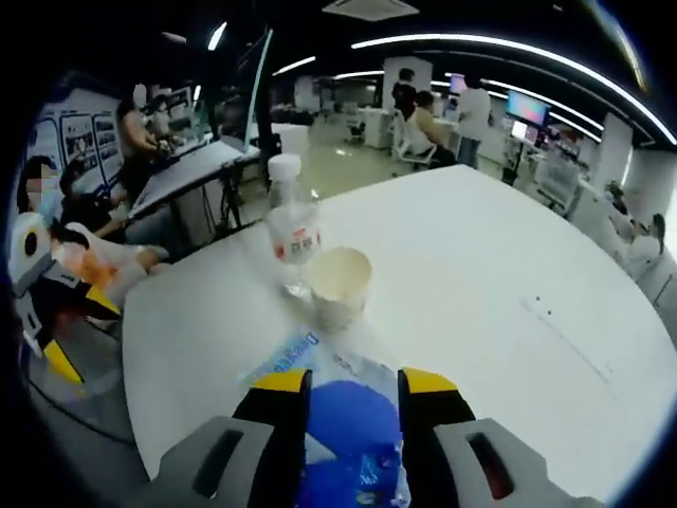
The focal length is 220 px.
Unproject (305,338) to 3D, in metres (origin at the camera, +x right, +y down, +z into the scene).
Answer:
(-0.046, 0.078, 0.221)

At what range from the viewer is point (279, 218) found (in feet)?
0.70

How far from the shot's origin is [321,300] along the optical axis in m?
0.20

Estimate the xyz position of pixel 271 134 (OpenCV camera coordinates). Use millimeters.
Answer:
(-192, -317, 461)

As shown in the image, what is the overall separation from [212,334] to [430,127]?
245.4cm

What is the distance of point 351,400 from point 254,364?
0.382 ft

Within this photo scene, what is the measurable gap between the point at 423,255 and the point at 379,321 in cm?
15.3

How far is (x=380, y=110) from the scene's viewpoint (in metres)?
3.02

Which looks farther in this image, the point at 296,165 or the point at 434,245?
the point at 434,245

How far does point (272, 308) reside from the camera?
279mm

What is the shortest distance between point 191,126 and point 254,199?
2485mm

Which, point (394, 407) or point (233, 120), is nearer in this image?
point (394, 407)

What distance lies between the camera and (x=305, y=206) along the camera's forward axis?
0.22m

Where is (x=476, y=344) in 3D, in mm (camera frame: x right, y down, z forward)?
(160, 102, 236)

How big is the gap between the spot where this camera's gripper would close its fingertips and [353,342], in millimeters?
124

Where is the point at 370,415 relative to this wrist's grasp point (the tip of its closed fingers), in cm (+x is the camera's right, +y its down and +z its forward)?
(0.8, 8.4, 4.2)

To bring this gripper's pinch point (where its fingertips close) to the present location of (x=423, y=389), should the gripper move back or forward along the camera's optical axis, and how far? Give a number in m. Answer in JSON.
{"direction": "back", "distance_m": 0.044}

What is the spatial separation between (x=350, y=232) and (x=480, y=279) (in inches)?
9.59

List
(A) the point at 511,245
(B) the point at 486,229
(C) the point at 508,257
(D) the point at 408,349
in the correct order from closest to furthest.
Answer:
(D) the point at 408,349 → (C) the point at 508,257 → (A) the point at 511,245 → (B) the point at 486,229

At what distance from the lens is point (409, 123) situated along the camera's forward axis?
1.98 metres

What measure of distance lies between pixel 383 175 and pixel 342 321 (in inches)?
104.61

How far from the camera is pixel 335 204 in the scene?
48.9 cm

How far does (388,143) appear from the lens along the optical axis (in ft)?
10.95

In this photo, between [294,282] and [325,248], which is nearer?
[294,282]

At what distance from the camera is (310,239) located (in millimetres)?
241

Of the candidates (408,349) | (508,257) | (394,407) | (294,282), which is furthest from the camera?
(508,257)

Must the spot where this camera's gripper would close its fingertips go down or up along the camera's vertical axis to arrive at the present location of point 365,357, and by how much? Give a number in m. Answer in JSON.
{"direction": "down", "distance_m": 0.042}
